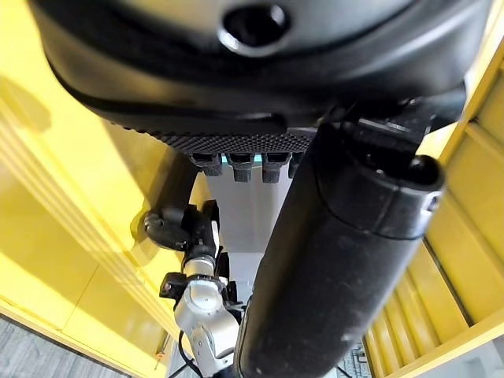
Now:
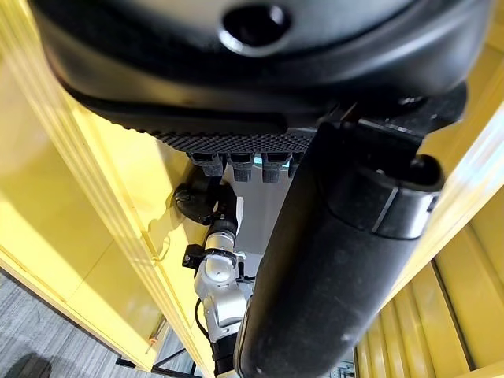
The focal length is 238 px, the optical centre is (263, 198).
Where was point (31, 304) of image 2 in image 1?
[27, 339]
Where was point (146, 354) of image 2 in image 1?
[155, 370]
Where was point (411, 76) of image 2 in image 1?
on the gripper
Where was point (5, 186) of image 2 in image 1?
out of view
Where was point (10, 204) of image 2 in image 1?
out of view
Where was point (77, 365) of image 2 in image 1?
out of view
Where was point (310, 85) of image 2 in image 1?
on the gripper
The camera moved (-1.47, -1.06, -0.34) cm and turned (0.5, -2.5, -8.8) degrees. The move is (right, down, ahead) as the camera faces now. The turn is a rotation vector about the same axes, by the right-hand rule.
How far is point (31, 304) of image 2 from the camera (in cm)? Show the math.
Match in image 1: (27, 339)
Lens distortion: too large to triangulate
Estimated depth ≈ 75.2 cm
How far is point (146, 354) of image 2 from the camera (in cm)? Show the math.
Match in image 1: (155, 370)
Lens distortion: small
With the camera's turn undone = (155, 370) rotated by (-0.5, 2.5, 8.8) degrees = (142, 352)
Shift in x = 142 - 146 = -4 px, too small to triangulate
Estimated depth ≈ 96.1 cm
